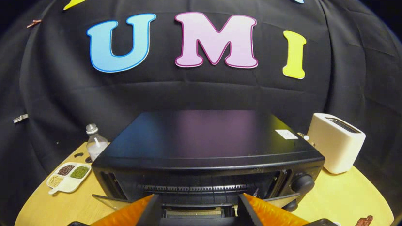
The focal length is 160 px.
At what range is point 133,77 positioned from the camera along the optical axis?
0.642 m

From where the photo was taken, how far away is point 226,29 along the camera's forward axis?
2.005 feet

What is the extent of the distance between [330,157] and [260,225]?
1.579 ft

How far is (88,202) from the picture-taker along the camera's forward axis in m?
0.254

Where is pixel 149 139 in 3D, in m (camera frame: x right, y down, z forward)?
(-0.077, 0.044, 0.227)

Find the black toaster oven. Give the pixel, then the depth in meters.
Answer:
(203, 140), 0.223 meters

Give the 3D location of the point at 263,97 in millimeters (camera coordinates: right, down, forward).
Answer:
(300, -93, 724)

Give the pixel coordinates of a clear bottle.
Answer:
[95,142]

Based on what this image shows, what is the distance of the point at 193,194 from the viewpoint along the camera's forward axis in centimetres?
28.8

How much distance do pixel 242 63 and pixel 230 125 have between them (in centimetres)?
49.9

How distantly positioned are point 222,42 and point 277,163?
2.066 ft

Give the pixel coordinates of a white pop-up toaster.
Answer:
(336, 142)

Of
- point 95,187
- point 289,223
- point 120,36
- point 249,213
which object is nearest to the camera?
point 289,223

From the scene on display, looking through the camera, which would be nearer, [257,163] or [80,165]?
[257,163]

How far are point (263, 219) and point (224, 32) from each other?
2.407 feet

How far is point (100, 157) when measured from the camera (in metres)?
0.177

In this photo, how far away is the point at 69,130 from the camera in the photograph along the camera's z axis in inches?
25.95

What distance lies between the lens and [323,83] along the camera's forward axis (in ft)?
2.406

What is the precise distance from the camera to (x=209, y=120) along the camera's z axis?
303mm

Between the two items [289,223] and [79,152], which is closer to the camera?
[289,223]
